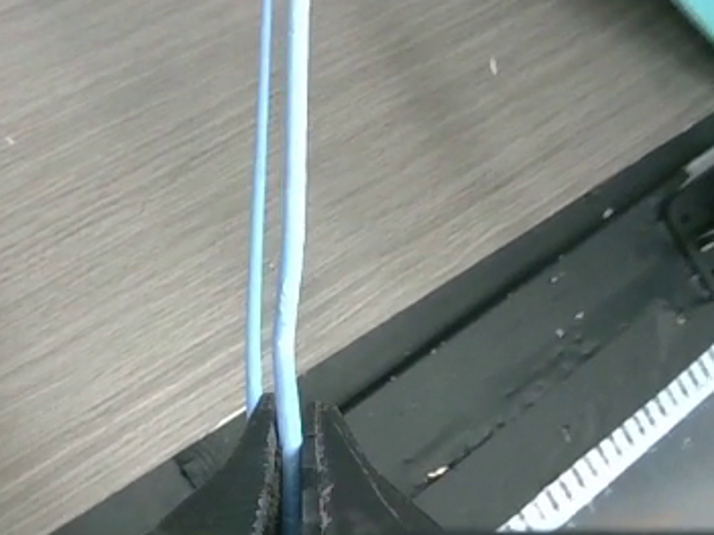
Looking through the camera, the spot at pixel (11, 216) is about 38.3 centimeters away.
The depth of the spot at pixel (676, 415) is 50.4 centimeters.
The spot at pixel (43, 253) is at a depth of 38.5 centimeters.
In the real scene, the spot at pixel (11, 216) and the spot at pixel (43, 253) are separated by 2.3 centimeters, point to point.
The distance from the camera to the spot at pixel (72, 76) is 40.8 centimeters.
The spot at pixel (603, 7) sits 54.9 centimeters from the camera.
